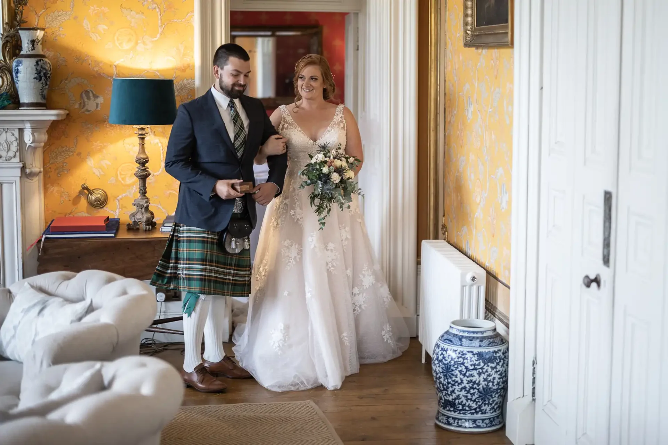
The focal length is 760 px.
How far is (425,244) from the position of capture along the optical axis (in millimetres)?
4301

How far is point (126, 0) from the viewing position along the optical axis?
15.3ft

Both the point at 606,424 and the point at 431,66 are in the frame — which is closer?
the point at 606,424

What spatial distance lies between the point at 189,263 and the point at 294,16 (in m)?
4.13

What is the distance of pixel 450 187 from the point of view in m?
4.41

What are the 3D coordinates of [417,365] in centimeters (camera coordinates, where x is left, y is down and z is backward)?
(-47, 80, -426)

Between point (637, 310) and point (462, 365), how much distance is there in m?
1.11

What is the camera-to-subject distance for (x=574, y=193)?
104 inches

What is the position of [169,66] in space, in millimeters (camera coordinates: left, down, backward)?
(1022, -970, -4730)

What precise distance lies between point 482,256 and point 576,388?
120 centimetres

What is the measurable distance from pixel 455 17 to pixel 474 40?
68 cm

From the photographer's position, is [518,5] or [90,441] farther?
[518,5]

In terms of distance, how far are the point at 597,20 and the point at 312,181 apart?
187 cm

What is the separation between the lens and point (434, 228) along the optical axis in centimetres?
471

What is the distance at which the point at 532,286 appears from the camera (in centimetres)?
303

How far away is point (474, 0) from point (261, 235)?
168cm

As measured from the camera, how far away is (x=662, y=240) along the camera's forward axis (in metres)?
2.07

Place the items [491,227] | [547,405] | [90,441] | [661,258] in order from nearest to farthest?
[90,441]
[661,258]
[547,405]
[491,227]

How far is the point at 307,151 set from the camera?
13.6 feet

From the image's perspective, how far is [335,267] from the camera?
4.12 metres

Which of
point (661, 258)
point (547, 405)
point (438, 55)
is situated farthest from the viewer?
point (438, 55)

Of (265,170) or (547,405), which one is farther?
(265,170)

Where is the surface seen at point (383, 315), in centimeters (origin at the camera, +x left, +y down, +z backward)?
(-29, 54, -436)
